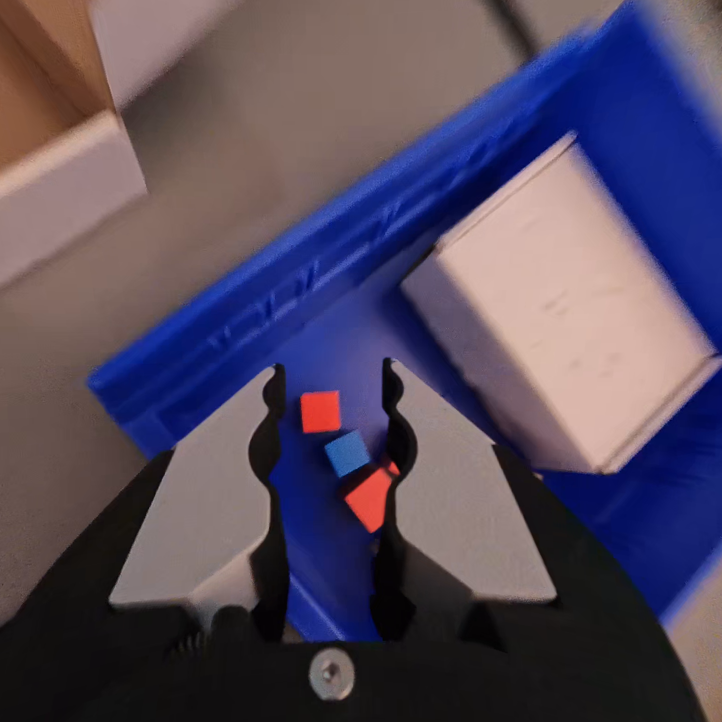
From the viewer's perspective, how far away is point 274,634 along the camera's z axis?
0.200 metres

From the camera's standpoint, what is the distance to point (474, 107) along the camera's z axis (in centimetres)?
16.9

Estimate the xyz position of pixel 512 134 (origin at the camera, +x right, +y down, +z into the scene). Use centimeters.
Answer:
(7.8, -11.6, 22.7)

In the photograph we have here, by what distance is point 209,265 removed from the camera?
23.5cm

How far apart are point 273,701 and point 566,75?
27.0cm

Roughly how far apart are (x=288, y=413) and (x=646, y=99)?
9.50 inches

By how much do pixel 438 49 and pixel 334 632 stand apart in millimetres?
368

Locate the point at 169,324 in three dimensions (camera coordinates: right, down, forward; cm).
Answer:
(-6.4, -1.1, 12.7)

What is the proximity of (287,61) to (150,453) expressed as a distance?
0.255 m

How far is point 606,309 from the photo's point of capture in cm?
23.2

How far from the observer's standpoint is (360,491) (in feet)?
0.678

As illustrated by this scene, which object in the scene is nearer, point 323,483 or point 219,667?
point 219,667

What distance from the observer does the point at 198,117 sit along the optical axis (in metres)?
0.248

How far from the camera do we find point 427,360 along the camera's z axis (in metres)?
0.258

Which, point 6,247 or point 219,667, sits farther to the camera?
point 6,247

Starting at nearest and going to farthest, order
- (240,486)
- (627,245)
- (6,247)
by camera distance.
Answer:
(240,486) < (6,247) < (627,245)

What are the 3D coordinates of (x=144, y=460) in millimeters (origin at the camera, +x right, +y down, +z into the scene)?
(-122, 57, 206)

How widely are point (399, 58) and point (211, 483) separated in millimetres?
313

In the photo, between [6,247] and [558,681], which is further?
[6,247]

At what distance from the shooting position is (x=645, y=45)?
205 mm

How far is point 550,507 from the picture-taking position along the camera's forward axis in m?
0.078

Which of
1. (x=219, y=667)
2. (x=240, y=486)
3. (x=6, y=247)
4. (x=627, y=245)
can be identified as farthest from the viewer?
(x=627, y=245)
